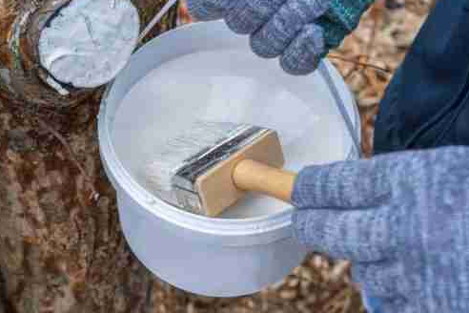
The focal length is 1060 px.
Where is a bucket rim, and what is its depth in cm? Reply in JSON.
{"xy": [177, 213], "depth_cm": 75.8}
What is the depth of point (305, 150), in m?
0.851
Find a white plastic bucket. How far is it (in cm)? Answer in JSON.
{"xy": [218, 237], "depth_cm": 75.4}
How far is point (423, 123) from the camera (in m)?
0.853
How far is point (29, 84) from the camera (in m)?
0.750
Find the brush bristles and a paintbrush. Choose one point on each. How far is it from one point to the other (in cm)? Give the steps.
Brush bristles: pixel (186, 152), depth ≈ 80.4 cm
Paintbrush: pixel (220, 167), depth ≈ 77.4 cm
Gap across the image ≈ 2.6 cm
Depth gap = 80.4 − 77.4 = 3.0 cm
Straight-line distance = √(gap across the image² + depth gap²) = √(2.6² + 3.0²) = 4.0 cm
